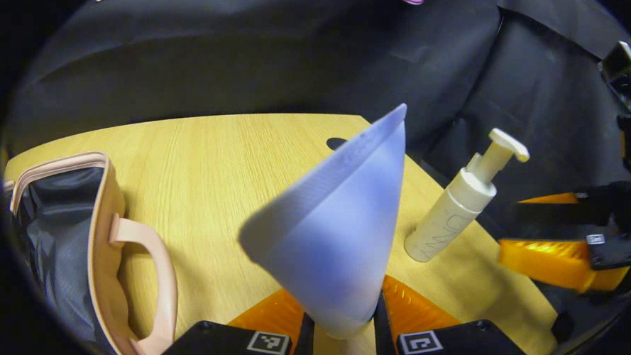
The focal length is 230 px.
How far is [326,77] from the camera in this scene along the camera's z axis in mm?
434

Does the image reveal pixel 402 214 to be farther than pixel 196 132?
No

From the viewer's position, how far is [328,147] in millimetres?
405

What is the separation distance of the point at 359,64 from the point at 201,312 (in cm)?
54.1

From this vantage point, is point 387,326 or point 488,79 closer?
point 387,326

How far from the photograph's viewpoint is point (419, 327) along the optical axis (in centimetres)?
6.7

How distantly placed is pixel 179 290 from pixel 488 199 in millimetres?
306

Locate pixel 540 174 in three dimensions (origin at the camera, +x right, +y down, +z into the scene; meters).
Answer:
(0.739, -0.017, 0.465)

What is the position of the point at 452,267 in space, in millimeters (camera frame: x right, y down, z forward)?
(177, 137, 236)

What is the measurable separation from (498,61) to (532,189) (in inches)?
20.51

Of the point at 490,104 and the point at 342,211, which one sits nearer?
the point at 342,211

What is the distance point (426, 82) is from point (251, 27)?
18.95 inches

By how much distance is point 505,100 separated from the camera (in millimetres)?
480

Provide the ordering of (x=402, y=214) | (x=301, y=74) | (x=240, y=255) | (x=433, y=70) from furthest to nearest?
(x=433, y=70) → (x=301, y=74) → (x=402, y=214) → (x=240, y=255)

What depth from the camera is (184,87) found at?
0.328 metres

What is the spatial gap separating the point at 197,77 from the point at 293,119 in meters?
0.224

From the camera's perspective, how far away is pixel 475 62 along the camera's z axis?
0.510 m

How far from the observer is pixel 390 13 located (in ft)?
1.139

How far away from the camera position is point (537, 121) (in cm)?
40.4

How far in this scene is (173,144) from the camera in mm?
314

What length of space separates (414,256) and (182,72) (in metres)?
0.484

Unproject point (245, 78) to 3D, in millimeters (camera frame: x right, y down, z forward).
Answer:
(-138, -208, 371)

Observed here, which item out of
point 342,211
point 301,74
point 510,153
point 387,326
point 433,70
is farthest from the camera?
point 433,70
